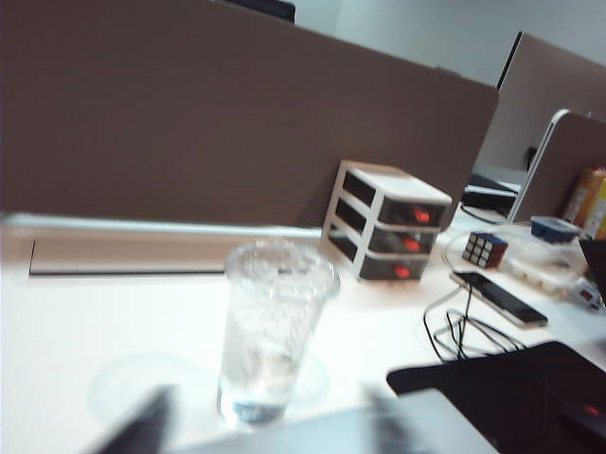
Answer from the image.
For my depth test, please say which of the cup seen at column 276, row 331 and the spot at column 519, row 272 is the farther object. The spot at column 519, row 272.
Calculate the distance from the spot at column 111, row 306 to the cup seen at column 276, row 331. Around 25.2 centimetres.
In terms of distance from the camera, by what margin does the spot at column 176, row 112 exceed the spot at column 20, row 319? Around 16.9 centimetres.
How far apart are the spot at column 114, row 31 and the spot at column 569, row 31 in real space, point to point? Around 187.5 centimetres.
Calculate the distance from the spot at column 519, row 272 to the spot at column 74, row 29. Around 85.7 centimetres.
